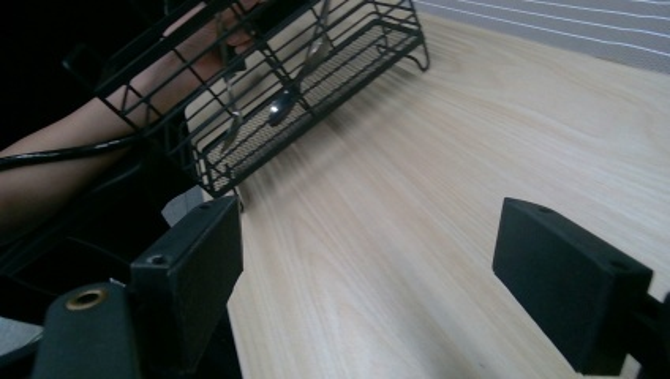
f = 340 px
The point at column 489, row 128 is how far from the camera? Somewhere near 21 cm.
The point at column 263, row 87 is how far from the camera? Somewhere near 41 cm.
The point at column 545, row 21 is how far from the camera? Somewhere near 25 cm.
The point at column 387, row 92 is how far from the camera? Somewhere near 29 cm.
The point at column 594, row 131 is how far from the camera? Somewhere near 18 cm.
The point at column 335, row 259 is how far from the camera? Somewhere near 21 cm.
